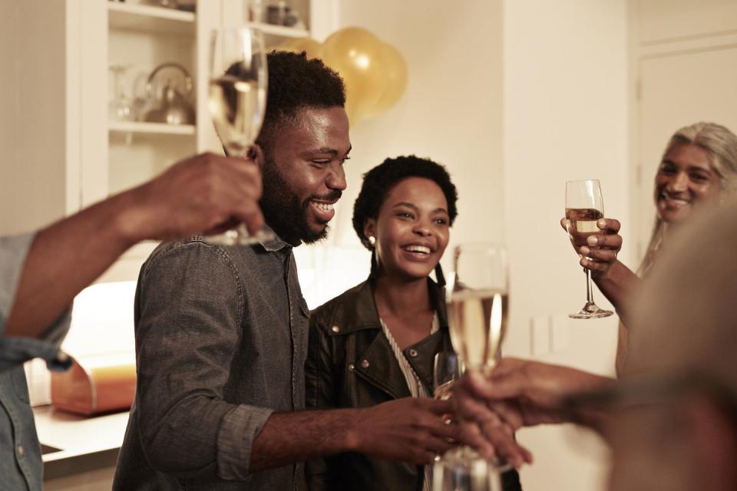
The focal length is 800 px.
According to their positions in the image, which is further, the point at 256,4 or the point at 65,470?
the point at 256,4

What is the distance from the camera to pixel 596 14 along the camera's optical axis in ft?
11.2

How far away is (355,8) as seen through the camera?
338 centimetres

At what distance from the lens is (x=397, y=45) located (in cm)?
328

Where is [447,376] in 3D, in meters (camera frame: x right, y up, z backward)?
(0.12, -0.20, -1.23)

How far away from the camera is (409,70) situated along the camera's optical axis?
3.25 metres

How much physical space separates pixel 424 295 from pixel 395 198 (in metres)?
0.28

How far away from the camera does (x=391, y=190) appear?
7.05 feet

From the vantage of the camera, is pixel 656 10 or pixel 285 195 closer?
pixel 285 195

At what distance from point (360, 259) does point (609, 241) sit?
179 centimetres

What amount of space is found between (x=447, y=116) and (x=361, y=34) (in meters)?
0.46

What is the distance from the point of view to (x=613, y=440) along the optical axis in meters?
0.49

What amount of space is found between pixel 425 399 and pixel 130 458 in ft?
1.87

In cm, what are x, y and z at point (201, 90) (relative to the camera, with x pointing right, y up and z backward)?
(-61, 57, -292)

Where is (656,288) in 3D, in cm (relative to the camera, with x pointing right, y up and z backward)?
(17, -3, -48)

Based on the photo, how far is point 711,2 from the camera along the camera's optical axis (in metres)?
3.36

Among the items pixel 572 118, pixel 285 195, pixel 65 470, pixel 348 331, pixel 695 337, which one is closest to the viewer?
pixel 695 337

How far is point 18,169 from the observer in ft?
9.14

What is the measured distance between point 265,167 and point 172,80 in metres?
1.62

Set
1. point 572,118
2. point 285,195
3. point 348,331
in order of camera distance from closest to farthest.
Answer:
point 285,195
point 348,331
point 572,118

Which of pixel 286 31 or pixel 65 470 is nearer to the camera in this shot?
pixel 65 470

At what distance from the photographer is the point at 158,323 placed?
1.18 m

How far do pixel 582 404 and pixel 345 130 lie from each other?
109cm
